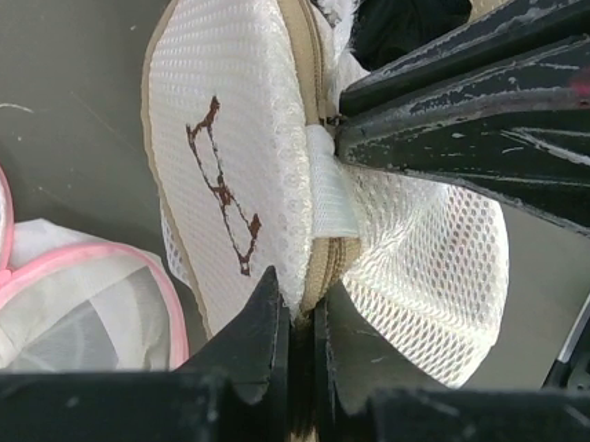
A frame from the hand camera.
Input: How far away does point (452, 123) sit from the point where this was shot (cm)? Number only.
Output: 10.0
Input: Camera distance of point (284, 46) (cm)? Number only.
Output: 11.9
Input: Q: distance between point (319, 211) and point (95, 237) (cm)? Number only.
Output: 34.3
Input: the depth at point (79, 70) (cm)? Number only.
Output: 43.4
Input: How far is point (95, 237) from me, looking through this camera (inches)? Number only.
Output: 16.3
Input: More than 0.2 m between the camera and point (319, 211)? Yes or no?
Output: No.
